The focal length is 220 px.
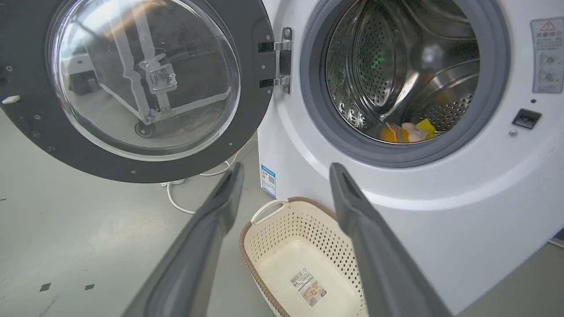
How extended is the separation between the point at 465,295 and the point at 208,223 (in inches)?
21.11

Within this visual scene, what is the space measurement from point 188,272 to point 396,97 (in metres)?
0.80

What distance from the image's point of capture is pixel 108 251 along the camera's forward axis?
614 mm

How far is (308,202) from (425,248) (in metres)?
0.27

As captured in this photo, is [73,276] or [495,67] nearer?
[495,67]

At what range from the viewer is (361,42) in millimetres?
706

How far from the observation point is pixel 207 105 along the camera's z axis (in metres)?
0.38

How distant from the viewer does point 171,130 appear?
370 millimetres

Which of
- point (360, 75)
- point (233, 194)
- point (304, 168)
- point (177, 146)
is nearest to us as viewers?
point (233, 194)

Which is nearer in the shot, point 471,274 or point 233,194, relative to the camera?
point 233,194

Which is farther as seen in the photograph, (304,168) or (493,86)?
(304,168)

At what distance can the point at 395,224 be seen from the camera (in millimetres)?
431

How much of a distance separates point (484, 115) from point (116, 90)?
0.53 m

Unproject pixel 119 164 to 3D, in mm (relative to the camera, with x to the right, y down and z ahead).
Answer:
(-312, 13, 410)

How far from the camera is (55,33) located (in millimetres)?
272

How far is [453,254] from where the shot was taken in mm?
369

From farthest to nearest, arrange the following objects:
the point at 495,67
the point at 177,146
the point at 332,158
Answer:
the point at 332,158
the point at 177,146
the point at 495,67

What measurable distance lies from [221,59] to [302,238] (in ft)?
1.70

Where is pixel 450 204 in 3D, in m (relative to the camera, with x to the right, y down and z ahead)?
(0.278, 0.077, 0.346)

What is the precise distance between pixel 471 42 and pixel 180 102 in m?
0.70

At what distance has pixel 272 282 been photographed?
543mm

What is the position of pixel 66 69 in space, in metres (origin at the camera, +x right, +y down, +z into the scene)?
(-0.300, -0.124, 0.287)

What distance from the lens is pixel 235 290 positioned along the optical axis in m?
0.53
